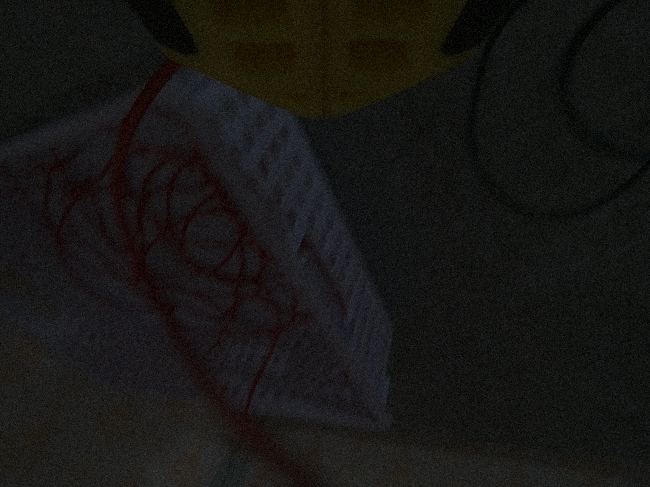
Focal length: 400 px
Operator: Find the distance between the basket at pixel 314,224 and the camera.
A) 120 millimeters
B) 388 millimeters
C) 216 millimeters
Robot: C
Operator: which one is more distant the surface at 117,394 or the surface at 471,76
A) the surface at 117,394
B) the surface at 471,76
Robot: A
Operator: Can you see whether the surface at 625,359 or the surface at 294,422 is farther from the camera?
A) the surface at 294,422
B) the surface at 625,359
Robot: A
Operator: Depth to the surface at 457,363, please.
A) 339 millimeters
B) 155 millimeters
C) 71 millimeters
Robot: A
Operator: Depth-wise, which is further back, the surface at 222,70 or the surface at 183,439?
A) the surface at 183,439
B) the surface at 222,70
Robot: A
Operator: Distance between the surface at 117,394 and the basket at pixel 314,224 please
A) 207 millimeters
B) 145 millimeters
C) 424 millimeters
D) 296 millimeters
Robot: C
